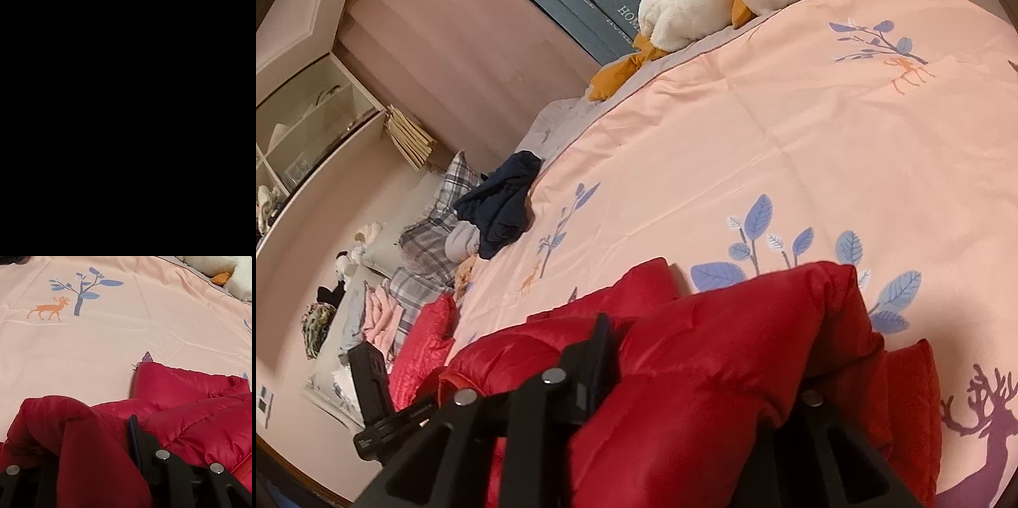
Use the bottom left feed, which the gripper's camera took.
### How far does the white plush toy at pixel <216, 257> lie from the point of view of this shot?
About 508 millimeters

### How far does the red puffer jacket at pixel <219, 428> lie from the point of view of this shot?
About 113 millimeters

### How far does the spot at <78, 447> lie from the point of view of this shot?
About 73 millimeters

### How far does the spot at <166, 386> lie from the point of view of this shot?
About 195 millimeters

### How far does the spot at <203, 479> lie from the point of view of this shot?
About 70 millimeters

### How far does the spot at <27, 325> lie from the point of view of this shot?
About 218 millimeters

